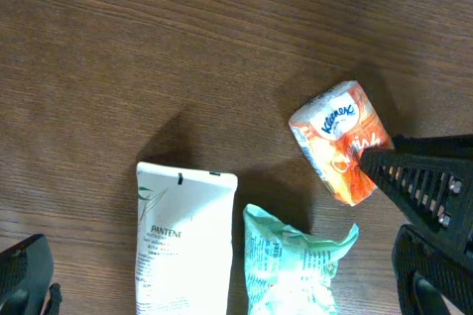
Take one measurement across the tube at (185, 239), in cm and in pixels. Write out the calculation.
Physical size ≈ 5.9 cm
Opposite edges: (137, 238), (230, 240)
Apparent size = √((230 − 137)² + (240 − 238)²) = 93 px
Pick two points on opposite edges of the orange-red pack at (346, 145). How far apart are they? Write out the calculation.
Physical size ≈ 7.8 cm
Opposite edges: (319, 96), (372, 190)
Apparent size = √((372 − 319)² + (190 − 96)²) = 108 px
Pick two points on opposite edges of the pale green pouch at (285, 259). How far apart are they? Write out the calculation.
Physical size ≈ 6.1 cm
Opposite edges: (245, 259), (337, 259)
Apparent size = 337 − 245 = 92 px
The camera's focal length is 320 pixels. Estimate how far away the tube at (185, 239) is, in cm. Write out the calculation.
Depth = focal length × physical size / apparent size = 320 × 5.9 / 93 = 20.3 cm
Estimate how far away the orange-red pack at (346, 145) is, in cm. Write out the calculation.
Depth = focal length × physical size / apparent size = 320 × 7.8 / 108 = 23.1 cm
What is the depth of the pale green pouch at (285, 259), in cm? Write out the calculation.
Depth = focal length × physical size / apparent size = 320 × 6.1 / 92 = 21.2 cm
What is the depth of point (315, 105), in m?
0.220
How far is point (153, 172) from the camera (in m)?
0.217
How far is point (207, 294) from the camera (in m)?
0.212
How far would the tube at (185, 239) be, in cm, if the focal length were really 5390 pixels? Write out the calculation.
Depth = focal length × physical size / apparent size = 5390 × 5.9 / 93 = 341.9 cm
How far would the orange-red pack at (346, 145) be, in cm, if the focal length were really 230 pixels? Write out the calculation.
Depth = focal length × physical size / apparent size = 230 × 7.8 / 108 = 16.6 cm
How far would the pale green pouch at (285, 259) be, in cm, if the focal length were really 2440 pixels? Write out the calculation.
Depth = focal length × physical size / apparent size = 2440 × 6.1 / 92 = 161.8 cm
